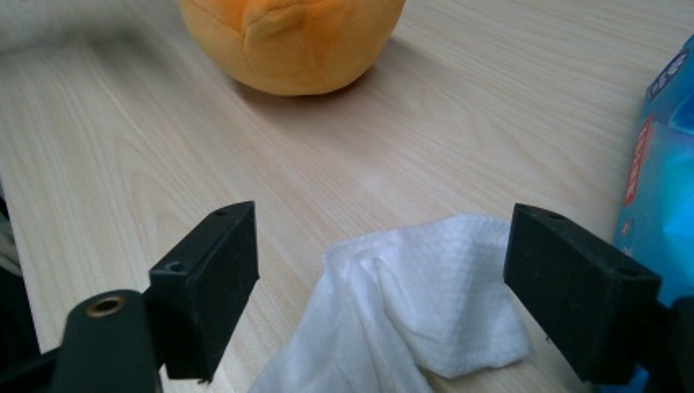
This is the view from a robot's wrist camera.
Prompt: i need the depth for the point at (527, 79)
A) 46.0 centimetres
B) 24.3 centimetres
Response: B

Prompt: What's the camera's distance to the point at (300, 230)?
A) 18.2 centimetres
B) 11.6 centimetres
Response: A

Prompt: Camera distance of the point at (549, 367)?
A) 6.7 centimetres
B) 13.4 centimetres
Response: B

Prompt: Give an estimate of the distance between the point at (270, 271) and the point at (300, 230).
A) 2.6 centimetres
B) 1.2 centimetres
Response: A

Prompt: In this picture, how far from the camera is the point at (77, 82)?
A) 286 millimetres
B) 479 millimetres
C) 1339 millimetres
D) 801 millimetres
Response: A

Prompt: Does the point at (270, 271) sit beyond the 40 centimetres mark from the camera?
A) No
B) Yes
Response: A

